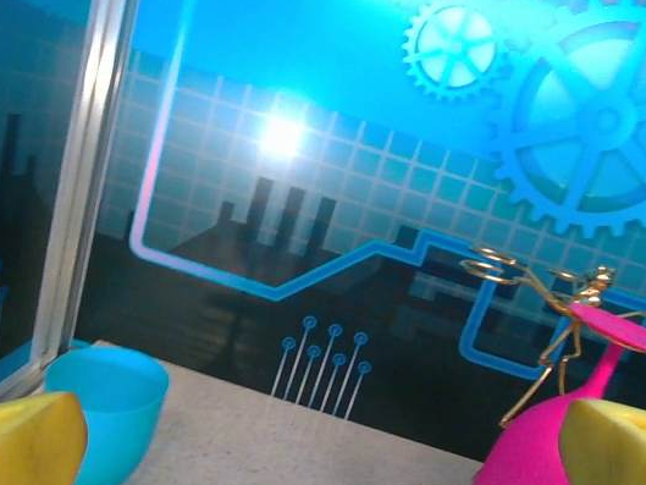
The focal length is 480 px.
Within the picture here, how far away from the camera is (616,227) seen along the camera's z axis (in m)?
0.608

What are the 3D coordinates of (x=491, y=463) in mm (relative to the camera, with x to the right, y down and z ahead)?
(131, 172, 367)

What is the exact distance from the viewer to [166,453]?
0.510m

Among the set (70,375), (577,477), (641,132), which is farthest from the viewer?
(641,132)

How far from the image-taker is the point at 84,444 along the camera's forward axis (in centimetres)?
9.4

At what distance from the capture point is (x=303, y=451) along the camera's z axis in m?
0.584

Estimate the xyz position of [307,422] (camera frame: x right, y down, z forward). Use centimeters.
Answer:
(-2.2, 24.5, 64.5)

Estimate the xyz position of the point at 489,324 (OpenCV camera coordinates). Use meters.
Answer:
(0.224, 0.111, 0.643)

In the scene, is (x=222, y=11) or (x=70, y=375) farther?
(x=222, y=11)

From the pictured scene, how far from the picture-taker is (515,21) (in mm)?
565

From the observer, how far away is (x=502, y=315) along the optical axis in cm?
64.0

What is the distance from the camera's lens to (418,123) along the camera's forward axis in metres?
0.597

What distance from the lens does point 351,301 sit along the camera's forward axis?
64.9cm

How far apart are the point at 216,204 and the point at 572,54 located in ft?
1.562

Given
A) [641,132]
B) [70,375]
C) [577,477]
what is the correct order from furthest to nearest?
[641,132] → [70,375] → [577,477]

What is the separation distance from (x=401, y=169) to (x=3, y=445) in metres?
0.572

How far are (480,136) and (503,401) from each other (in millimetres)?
365

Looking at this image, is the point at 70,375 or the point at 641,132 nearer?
the point at 70,375

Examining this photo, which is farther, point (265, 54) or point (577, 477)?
point (265, 54)

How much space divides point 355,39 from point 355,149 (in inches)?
5.19

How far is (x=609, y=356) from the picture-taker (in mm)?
337

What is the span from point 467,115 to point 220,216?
34.2cm

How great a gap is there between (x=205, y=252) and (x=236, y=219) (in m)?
0.063
